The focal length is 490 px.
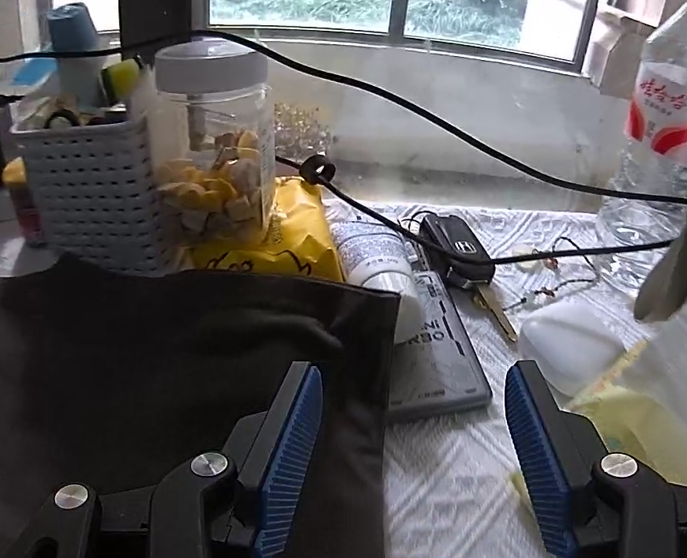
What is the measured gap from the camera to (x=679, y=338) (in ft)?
0.548

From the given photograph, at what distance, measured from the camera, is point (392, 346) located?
0.259 metres

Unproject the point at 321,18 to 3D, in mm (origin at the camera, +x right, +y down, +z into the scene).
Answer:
(-110, -993, 1679)

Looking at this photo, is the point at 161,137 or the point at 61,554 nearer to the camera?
the point at 61,554

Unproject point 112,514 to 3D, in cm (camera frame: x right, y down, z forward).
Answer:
(-4.3, 4.3, 7.4)

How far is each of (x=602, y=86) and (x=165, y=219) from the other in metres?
1.840

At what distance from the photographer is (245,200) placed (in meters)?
0.266

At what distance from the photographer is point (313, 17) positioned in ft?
5.501

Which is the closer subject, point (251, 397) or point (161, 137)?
point (251, 397)

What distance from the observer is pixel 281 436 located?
0.094m

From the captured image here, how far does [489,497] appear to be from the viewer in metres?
0.198

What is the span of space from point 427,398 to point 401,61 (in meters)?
1.617

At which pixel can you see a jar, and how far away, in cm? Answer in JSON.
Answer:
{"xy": [214, 155], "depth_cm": 25.9}

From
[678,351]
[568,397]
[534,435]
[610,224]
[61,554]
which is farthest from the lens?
[610,224]

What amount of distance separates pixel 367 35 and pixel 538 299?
1684 millimetres

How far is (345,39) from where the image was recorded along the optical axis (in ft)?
5.613

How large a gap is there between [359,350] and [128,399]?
0.389ft

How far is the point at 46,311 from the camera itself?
10.19 inches
